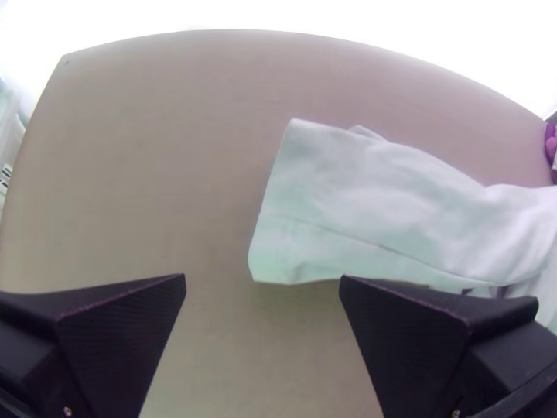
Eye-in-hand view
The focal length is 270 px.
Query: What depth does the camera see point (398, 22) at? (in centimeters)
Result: It's roughly 42.9cm from the lens.
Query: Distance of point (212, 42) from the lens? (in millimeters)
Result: 287mm.
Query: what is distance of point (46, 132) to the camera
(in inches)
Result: Roughly 8.5in from the viewpoint.
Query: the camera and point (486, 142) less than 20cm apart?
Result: no
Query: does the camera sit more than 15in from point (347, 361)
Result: no
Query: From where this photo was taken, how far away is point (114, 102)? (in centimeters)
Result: It's roughly 24.1cm from the lens.
